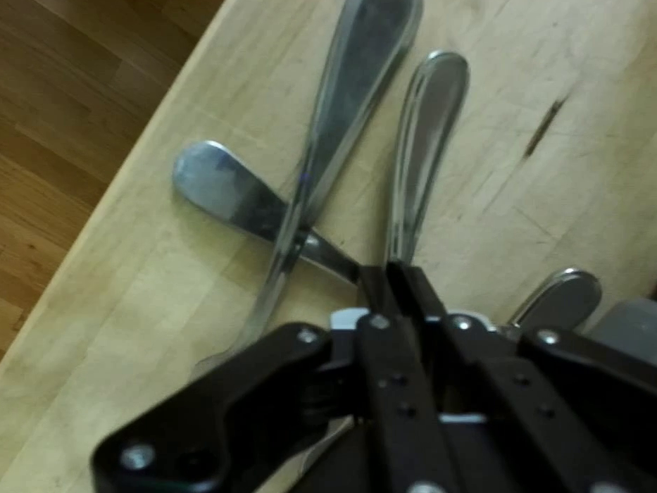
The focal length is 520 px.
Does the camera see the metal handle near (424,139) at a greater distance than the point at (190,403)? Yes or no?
yes

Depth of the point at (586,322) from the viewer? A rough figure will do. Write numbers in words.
eight inches

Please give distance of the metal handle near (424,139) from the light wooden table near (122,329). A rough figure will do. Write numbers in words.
five inches

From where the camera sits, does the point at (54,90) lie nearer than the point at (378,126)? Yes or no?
no

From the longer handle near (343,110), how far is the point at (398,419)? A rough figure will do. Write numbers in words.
four inches

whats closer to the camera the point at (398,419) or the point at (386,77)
the point at (398,419)

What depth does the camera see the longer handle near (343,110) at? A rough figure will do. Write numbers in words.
six inches

